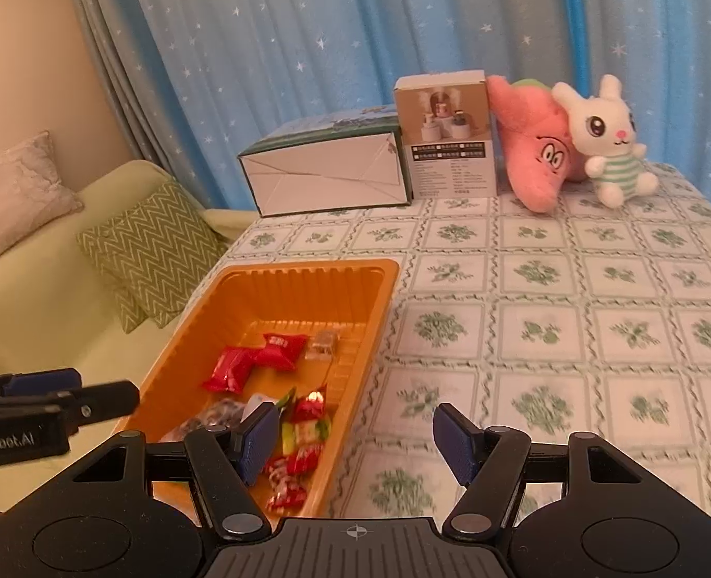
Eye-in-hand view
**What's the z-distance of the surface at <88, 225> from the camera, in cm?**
105

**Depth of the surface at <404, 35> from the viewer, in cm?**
74

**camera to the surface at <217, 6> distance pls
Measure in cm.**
84

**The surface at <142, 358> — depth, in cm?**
101

